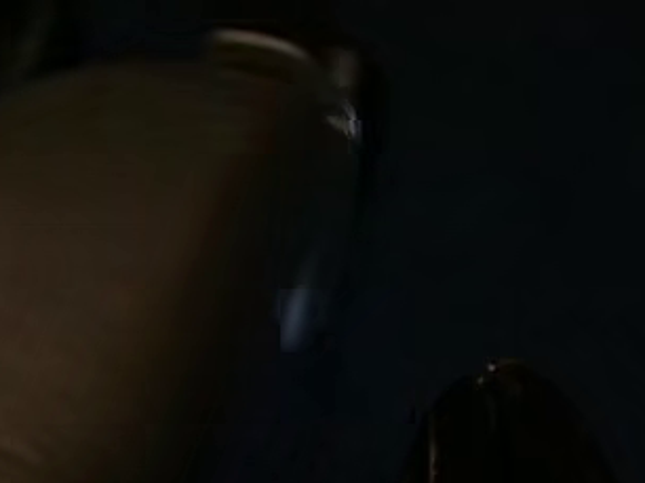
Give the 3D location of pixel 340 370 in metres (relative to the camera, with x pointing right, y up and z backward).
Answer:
(0.016, -0.098, -0.643)

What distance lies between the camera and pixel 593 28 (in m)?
0.589

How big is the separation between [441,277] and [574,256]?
0.336 feet

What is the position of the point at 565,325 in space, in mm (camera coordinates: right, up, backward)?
(190, -66, -632)

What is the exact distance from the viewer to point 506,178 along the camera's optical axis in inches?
24.14

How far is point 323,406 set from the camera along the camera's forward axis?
64.4 cm

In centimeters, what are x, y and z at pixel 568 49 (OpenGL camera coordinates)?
(17.9, 13.9, -59.3)

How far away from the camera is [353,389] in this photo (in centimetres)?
64.6

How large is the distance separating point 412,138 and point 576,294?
174mm

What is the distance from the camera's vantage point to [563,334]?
634 millimetres

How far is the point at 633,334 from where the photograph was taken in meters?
0.631

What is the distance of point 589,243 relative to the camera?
61.9 cm

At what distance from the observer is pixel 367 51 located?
60.2 centimetres

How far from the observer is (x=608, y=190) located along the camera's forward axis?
611 mm
